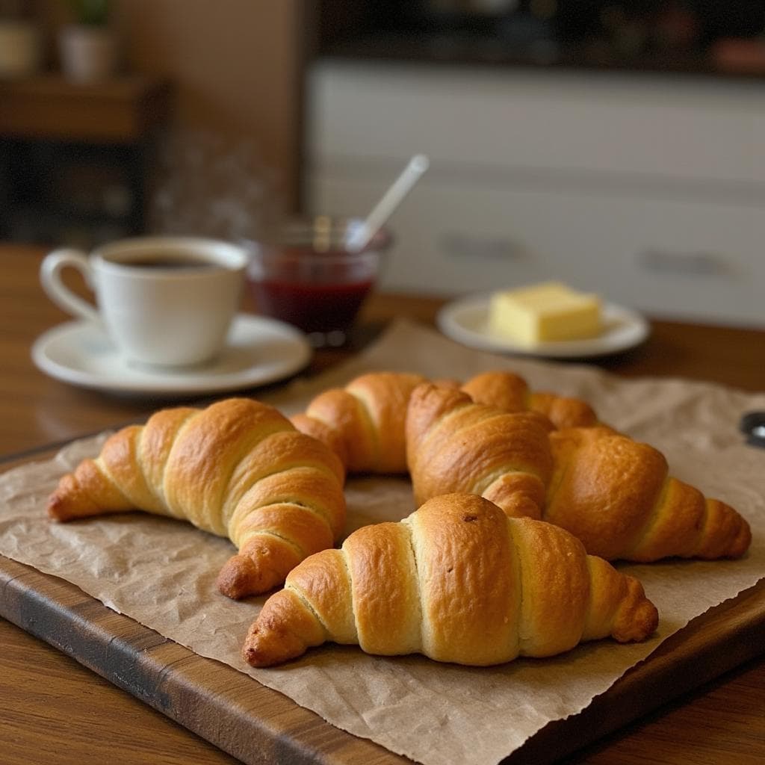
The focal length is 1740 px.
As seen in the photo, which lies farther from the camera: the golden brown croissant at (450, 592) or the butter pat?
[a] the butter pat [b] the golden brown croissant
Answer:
[a] the butter pat
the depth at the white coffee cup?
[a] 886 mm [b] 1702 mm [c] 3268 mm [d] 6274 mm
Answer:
[a] 886 mm
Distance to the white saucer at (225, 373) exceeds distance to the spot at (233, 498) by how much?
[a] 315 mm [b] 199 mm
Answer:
[b] 199 mm
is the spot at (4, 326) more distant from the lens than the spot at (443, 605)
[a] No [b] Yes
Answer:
[b] Yes
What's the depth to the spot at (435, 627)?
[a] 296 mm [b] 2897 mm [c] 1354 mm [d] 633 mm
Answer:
[d] 633 mm
